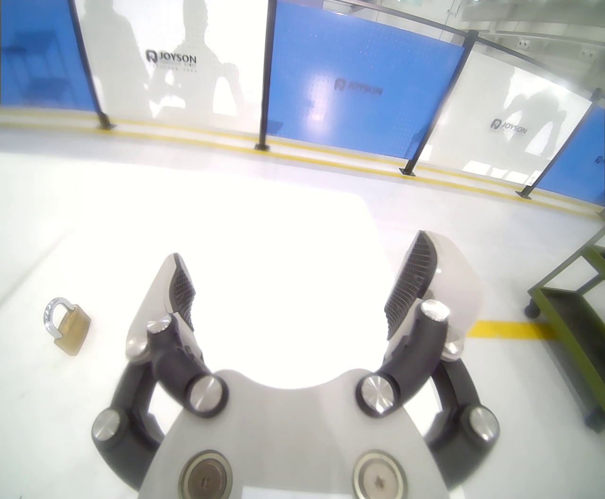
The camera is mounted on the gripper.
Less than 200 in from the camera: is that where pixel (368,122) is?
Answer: Yes.
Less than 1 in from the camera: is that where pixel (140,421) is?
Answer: No.
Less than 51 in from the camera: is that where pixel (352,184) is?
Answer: No.
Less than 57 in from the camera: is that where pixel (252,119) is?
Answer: No.
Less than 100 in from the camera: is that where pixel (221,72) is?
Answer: Yes.
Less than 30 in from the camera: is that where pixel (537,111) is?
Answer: No.
